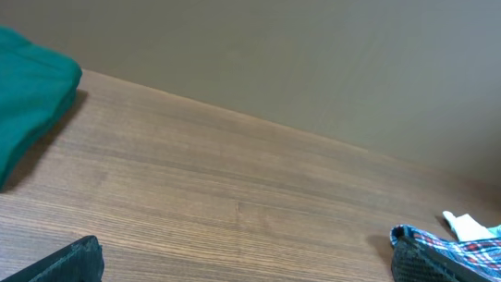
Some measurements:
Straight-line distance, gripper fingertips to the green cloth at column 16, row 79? 414 mm.
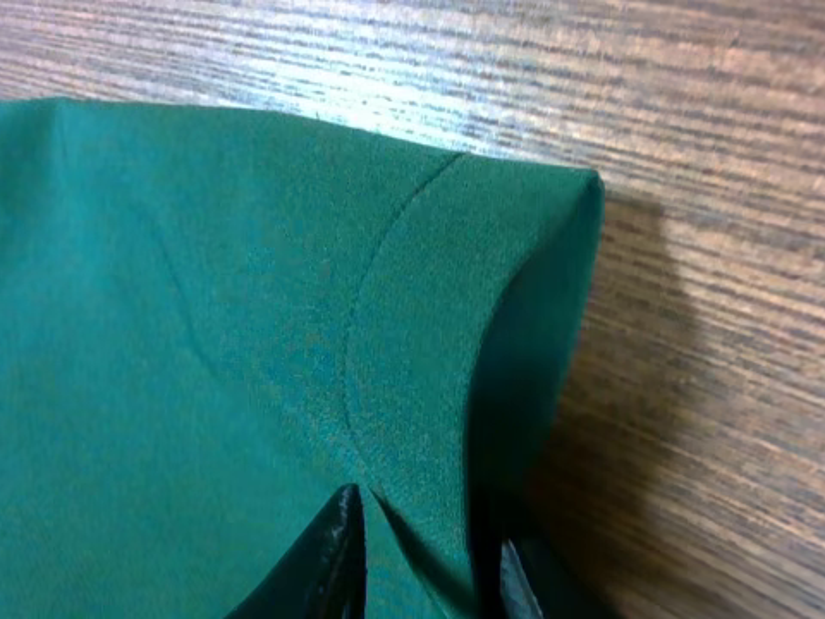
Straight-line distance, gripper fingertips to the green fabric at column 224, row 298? 67 mm.
